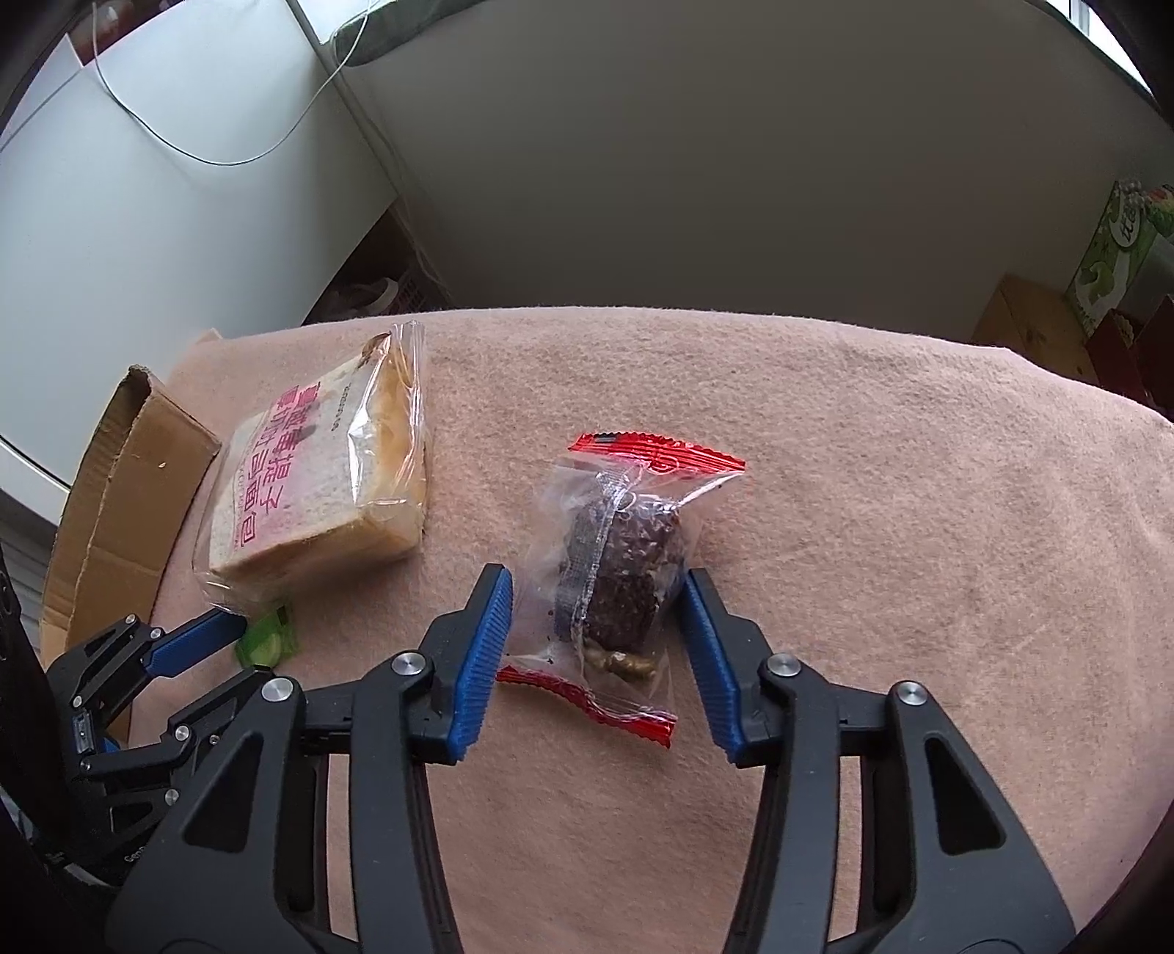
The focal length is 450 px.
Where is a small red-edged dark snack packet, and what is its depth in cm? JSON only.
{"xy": [621, 505], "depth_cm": 11.1}
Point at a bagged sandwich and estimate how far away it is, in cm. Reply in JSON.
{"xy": [315, 498], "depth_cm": 12.0}
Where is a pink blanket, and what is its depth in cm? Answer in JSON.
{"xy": [955, 518], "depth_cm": 10.9}
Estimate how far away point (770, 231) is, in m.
0.53
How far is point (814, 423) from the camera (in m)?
0.14
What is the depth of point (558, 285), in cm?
73.5
